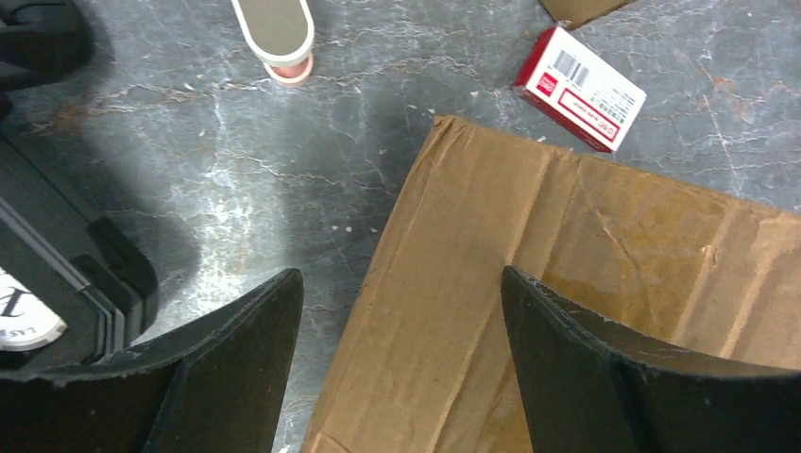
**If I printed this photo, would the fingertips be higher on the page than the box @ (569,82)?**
No.

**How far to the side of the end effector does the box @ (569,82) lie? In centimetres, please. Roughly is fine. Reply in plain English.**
About 9 centimetres right, I think.

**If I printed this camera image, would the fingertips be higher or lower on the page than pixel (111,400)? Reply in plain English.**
The fingertips are higher in the camera image.

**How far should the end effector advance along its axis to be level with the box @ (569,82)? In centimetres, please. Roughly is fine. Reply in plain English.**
Looks like 12 centimetres.

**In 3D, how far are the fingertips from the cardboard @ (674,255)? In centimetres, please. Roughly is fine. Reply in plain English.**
About 9 centimetres from the cardboard @ (674,255).

